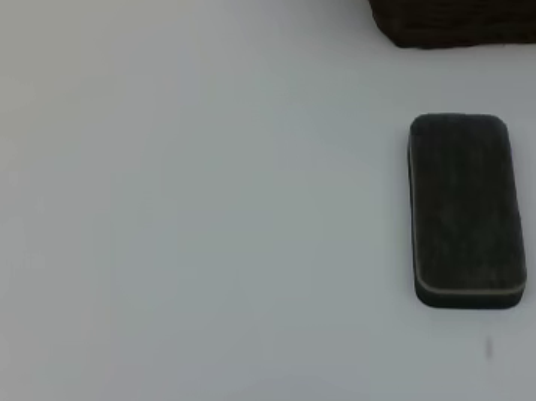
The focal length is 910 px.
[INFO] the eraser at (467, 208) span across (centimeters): 5.1
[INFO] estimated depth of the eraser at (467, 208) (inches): 17.3
